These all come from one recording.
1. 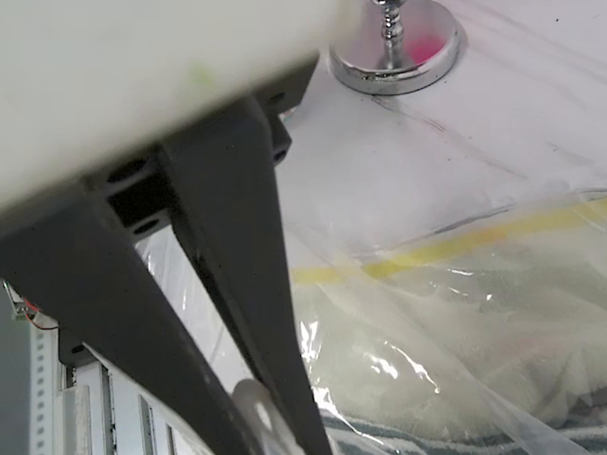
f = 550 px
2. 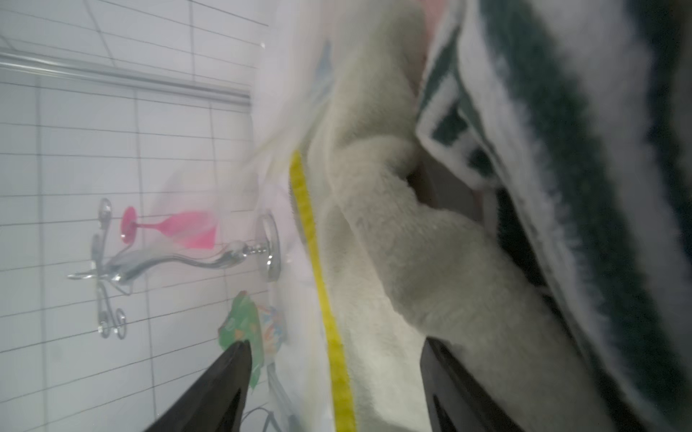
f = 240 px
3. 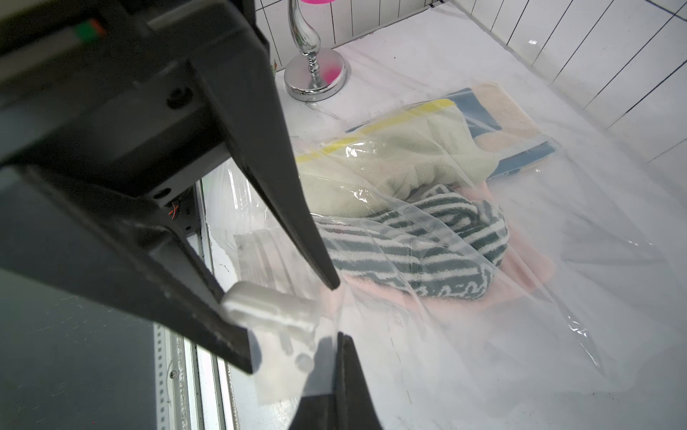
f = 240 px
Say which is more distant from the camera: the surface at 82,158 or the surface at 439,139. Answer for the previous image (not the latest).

the surface at 82,158

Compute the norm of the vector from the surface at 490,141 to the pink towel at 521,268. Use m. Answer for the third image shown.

approximately 0.221 meters

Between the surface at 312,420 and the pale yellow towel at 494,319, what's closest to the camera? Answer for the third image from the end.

the surface at 312,420

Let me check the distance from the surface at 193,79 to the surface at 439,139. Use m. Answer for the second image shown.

approximately 0.745 meters

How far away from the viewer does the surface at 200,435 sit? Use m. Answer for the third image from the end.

approximately 0.116 meters

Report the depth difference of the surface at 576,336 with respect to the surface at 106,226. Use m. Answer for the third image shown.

approximately 0.252 meters

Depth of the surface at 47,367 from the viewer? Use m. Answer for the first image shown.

approximately 0.478 meters

